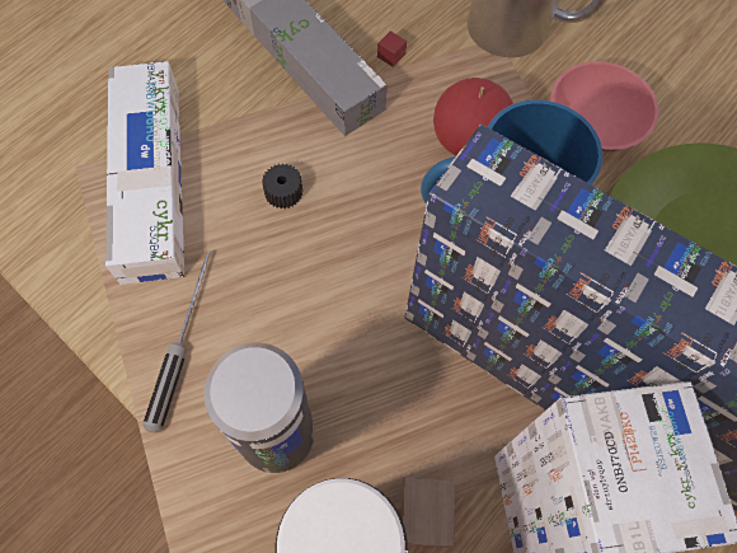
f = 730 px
Can you tell me whether the block @ 428,511 or the box @ 615,479 is closer to the camera?
A) the block B) the box
B) the box
Can you tell me whether the jar @ 341,549 or the point at 187,439 is closer to the camera?
A) the point at 187,439 B) the jar @ 341,549
B) the jar @ 341,549
Can you tell me whether the point at 693,429 or the point at 454,436 is closer to the camera?
A) the point at 454,436 B) the point at 693,429
B) the point at 693,429
